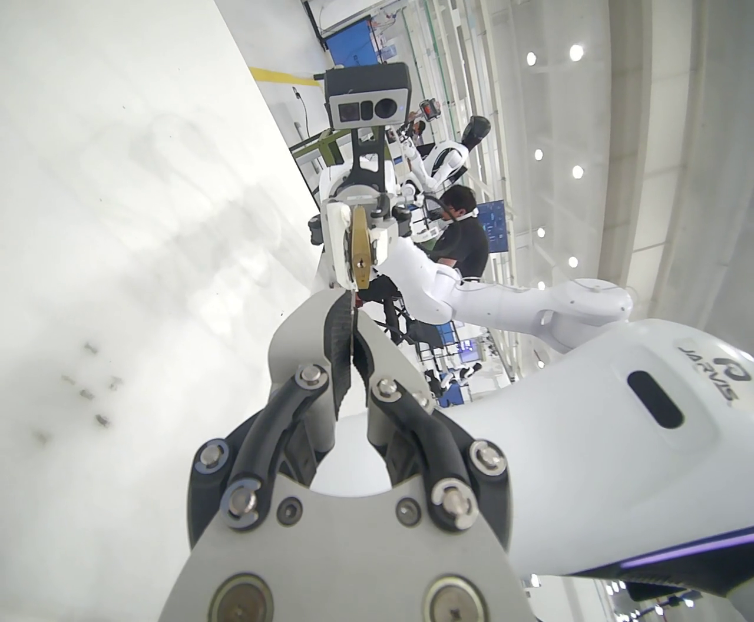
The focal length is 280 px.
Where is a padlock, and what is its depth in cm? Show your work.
Position in the image: (360, 256)
Edge pixels: (361, 206), (361, 289)
Apparent size = 289 - 206 = 83 px
Real size ≈ 5.4 cm
Distance from the camera = focal length * real size / apparent size = 280 * 5.4 / 83 = 18.2 cm
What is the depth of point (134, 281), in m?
0.211
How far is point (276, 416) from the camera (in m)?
0.078
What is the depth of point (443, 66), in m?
4.532
